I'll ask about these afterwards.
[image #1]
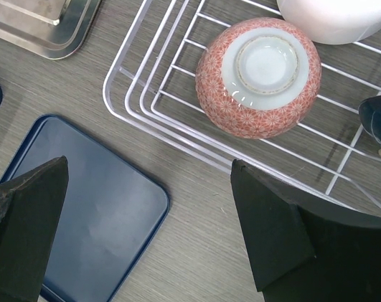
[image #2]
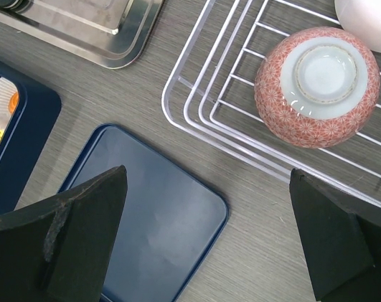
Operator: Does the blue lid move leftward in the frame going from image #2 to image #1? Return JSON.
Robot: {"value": "yes"}
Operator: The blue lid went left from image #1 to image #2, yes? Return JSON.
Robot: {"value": "no"}
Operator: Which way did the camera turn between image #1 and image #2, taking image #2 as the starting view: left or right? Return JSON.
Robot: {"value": "right"}
